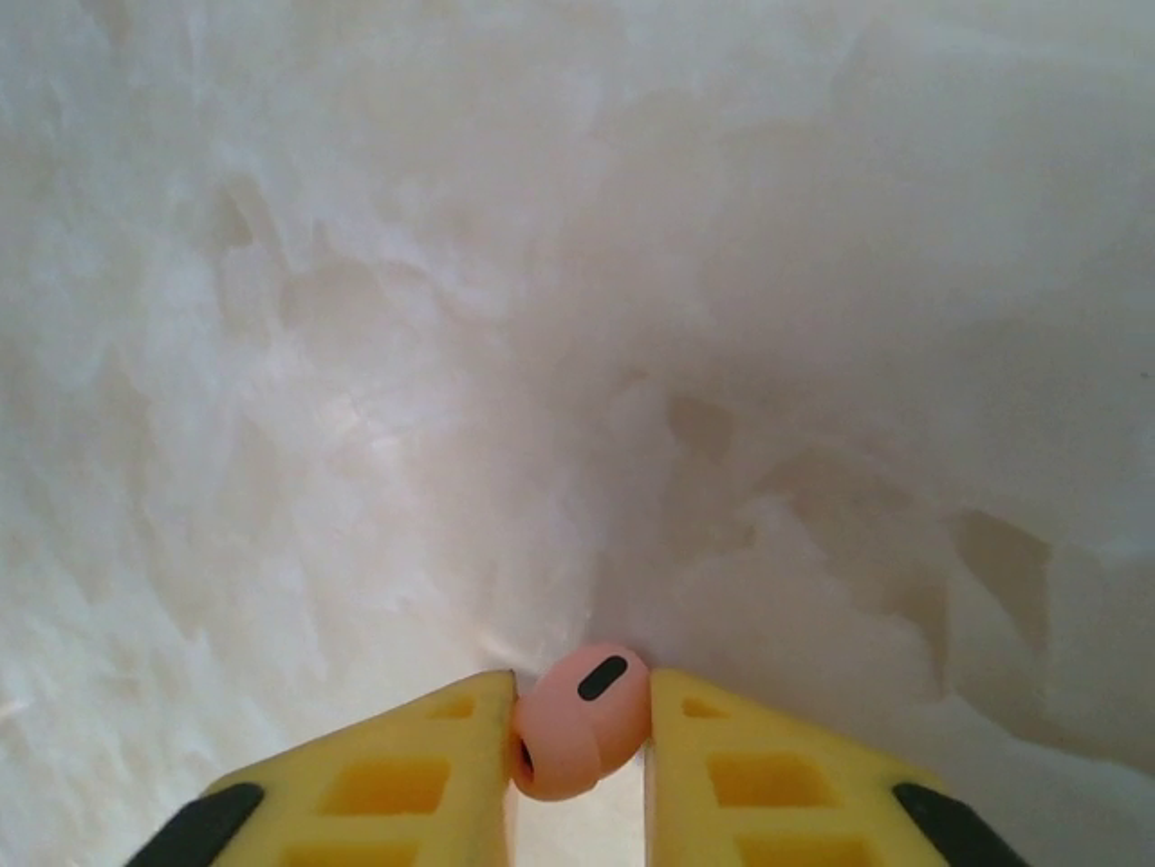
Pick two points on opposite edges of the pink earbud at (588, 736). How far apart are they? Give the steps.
Real size: about 1.4 cm
Edges: (544, 676), (614, 770)
Size in pixels = sqrt((614 - 544)^2 + (770 - 676)^2) = 117 px
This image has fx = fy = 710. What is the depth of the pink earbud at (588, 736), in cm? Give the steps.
Depth = focal length * real size / size in pixels = 710 * 1.4 / 117 = 8.5 cm
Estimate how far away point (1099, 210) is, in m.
0.069
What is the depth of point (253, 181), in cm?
12.6
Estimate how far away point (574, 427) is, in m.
0.099
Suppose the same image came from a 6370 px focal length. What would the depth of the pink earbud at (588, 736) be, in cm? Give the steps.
Depth = focal length * real size / size in pixels = 6370 * 1.4 / 117 = 76.2 cm
